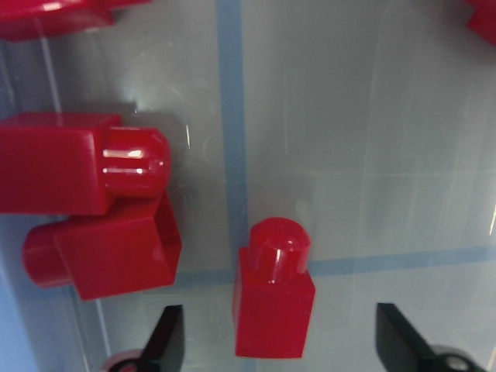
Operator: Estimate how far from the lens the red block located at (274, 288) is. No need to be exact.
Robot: 15 cm
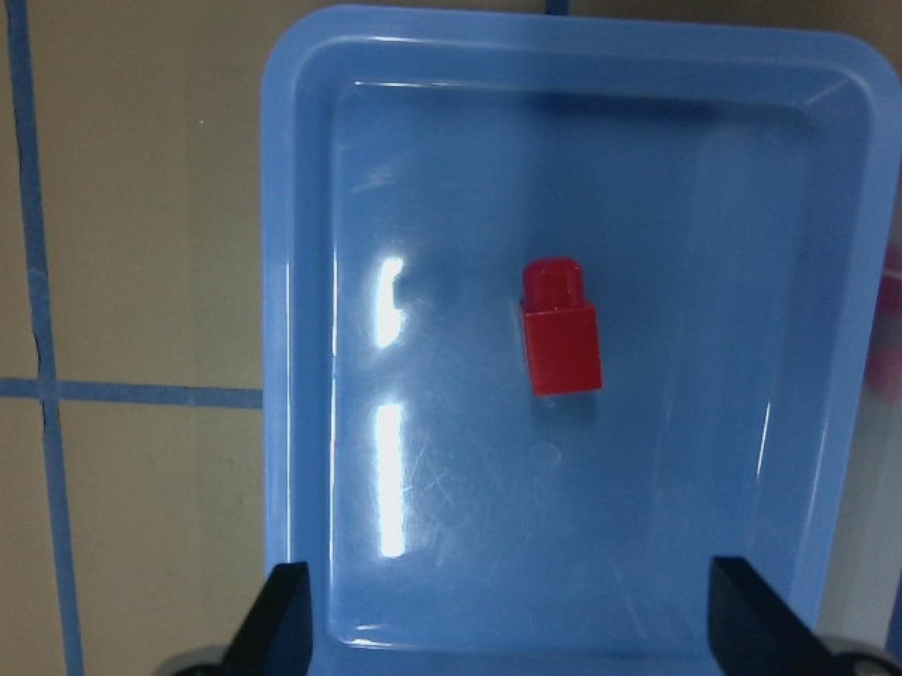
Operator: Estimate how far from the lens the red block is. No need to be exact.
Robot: 27 cm
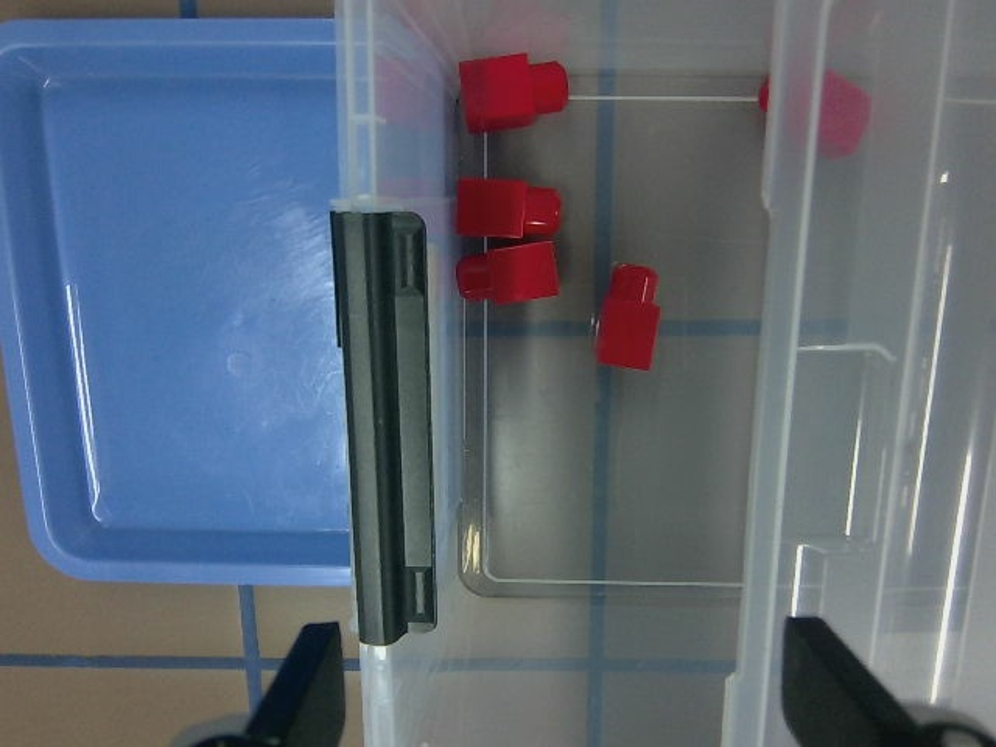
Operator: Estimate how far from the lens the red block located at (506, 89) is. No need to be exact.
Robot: 38 cm
